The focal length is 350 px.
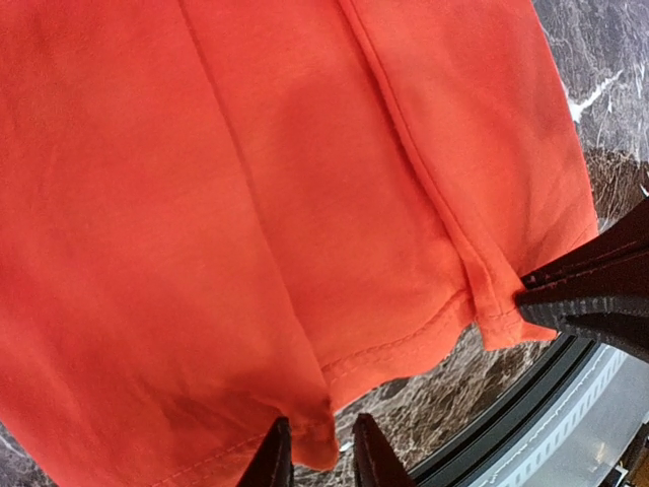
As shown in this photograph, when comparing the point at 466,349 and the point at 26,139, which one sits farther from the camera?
the point at 466,349

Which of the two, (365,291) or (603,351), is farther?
(603,351)

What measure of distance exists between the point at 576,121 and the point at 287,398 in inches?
7.13

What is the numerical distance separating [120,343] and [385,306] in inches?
2.95

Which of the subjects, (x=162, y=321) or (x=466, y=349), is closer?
(x=162, y=321)

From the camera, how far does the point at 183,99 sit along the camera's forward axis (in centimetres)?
7.5

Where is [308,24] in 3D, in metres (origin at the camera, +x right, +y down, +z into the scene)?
(-0.002, -0.060, 0.082)

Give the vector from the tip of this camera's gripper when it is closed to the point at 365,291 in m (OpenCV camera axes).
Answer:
(0.012, -0.041, 0.006)

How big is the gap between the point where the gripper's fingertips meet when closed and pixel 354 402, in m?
0.02

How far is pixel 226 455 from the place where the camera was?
89mm

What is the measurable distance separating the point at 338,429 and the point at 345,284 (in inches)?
2.27

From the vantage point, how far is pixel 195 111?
7.6 cm

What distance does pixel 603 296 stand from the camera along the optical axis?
0.215 feet

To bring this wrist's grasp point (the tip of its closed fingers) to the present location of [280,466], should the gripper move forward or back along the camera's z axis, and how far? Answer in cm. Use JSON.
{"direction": "back", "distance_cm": 2.7}

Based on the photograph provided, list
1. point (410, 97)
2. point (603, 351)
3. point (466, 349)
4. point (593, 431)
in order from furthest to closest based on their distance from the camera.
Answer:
point (593, 431)
point (603, 351)
point (466, 349)
point (410, 97)

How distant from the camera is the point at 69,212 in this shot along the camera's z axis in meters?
0.07

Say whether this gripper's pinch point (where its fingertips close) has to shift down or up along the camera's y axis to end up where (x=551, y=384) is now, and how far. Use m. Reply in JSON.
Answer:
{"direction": "down", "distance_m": 0.031}

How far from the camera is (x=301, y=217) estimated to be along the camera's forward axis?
90 mm

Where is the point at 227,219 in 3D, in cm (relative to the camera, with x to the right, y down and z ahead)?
(-2.1, -0.6, 8.3)

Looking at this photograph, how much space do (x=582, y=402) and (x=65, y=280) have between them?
1.032 ft

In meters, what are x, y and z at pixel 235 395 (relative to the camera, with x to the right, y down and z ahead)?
(-0.022, 0.041, 0.088)

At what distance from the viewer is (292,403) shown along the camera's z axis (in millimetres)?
93

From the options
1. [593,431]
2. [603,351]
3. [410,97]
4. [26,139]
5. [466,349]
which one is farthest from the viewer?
[593,431]

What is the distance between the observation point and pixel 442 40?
9.4 centimetres

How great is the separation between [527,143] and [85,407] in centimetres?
16.9

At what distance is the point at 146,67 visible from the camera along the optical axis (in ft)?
0.23

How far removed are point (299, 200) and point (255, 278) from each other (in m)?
0.02
